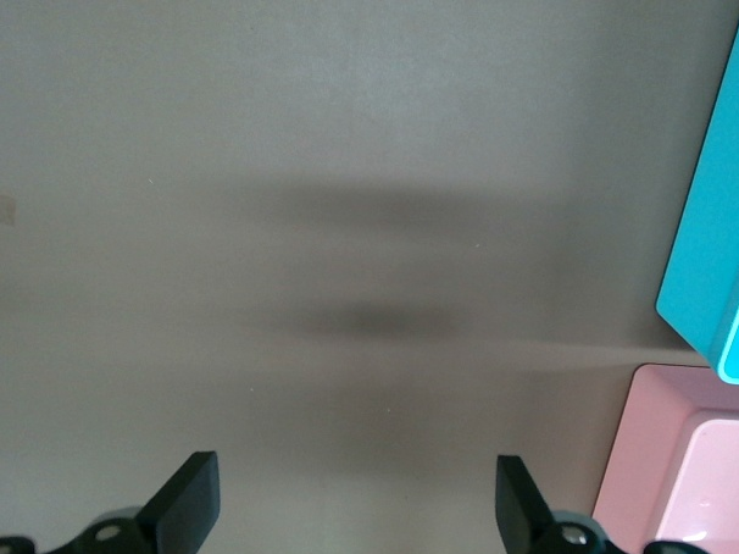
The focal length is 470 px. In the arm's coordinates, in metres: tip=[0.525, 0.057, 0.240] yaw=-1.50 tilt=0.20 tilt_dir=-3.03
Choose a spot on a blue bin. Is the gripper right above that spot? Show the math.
Blue bin: at (720, 298)
Where the gripper would land: (374, 274)
Gap right in the image ≈ 0.241 m
Gap up in the image ≈ 0.002 m
Image right, in the arm's axes = (cos(yaw), sin(yaw)) = (cos(-1.50), sin(-1.50)) = (0.071, -0.997)
Image up, in the arm's axes = (-sin(yaw), cos(yaw)) = (0.997, 0.071)
Move = gap right × image right + gap up × image up = 0.241 × (0.071, -0.997) + 0.002 × (0.997, 0.071) = (0.019, -0.240) m
Goal = tip + move = (0.525, 0.057) + (0.019, -0.240) = (0.544, -0.183) m
Length of the move = √(0.019² + (-0.240)²) = 0.241 m
Lined up (within 0.02 m)? 0.241 ≥ 0.02, so no
